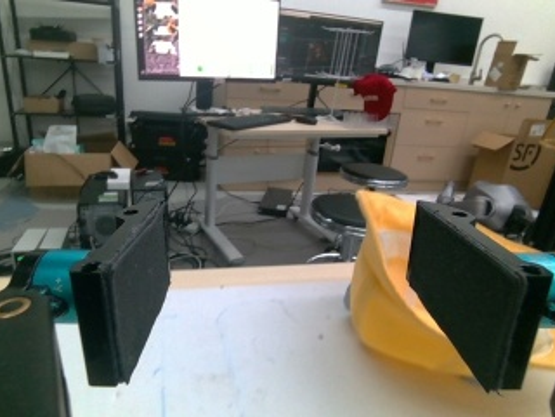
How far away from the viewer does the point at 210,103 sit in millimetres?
1757

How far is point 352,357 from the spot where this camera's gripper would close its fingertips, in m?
0.262

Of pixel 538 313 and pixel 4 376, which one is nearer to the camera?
pixel 4 376

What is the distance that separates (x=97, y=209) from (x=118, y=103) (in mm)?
1562

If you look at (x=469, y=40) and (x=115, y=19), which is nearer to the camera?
(x=115, y=19)

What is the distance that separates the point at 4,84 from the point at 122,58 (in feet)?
2.715

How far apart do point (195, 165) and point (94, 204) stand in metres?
1.446

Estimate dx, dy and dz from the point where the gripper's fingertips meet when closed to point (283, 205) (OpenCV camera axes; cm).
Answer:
(3.3, -2.4, 229.6)

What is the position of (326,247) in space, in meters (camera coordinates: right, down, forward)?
(0.261, 0.209, 2.042)

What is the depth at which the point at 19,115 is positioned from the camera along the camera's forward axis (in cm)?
257.2

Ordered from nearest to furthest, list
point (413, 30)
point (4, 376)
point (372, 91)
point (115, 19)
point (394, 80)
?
point (4, 376) < point (372, 91) < point (115, 19) < point (394, 80) < point (413, 30)

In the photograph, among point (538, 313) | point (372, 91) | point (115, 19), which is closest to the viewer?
point (538, 313)

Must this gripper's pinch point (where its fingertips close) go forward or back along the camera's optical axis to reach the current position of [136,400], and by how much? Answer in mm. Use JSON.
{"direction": "forward", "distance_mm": 153}

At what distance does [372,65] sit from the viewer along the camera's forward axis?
191.9cm

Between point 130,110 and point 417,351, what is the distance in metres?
2.983

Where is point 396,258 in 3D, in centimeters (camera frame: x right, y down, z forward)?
(12.5, 5.2, 40.7)

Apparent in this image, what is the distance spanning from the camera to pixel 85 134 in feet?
7.935

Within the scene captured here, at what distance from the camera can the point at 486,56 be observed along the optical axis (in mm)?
3364

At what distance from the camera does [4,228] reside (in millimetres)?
1841

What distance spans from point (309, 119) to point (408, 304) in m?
1.516

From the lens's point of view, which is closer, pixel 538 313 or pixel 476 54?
pixel 538 313

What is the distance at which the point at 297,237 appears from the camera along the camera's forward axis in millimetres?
2137

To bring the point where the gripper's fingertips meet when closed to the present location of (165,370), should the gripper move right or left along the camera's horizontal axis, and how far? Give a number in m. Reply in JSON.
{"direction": "left", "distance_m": 0.092}

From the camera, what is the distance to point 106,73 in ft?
9.125

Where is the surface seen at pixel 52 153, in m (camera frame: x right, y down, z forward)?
(-1.328, -0.323, 2.136)

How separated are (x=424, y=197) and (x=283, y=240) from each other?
1384 mm

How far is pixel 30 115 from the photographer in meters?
2.470
